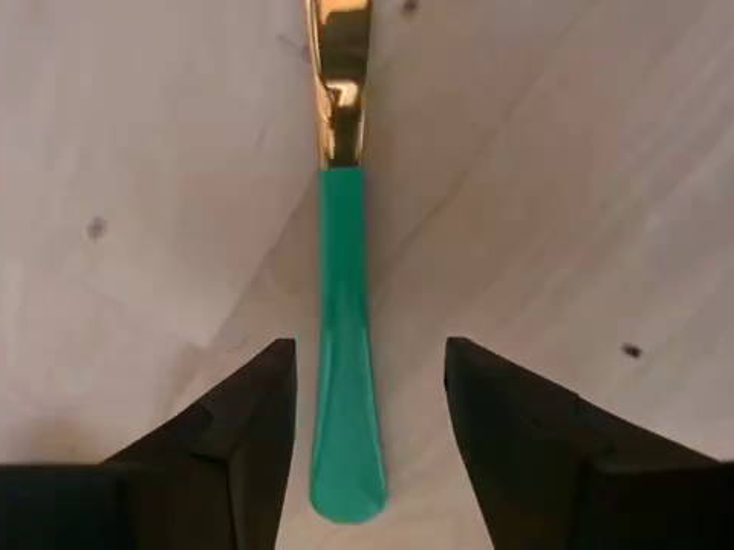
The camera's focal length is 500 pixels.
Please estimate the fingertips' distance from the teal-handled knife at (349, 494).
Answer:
4.7 centimetres
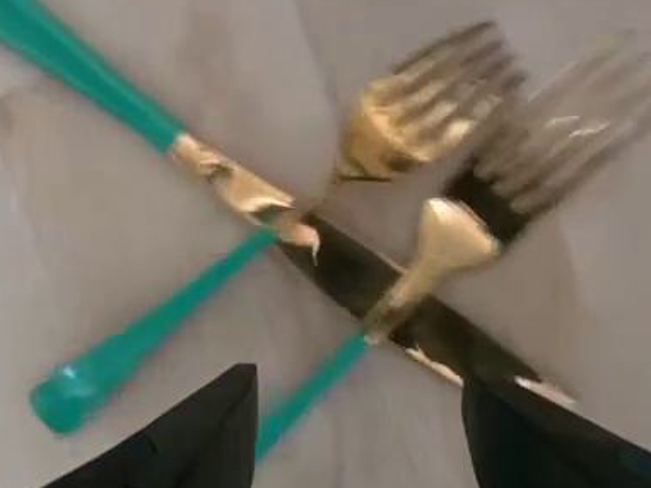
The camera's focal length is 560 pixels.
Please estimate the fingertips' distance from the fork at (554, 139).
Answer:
8.6 centimetres
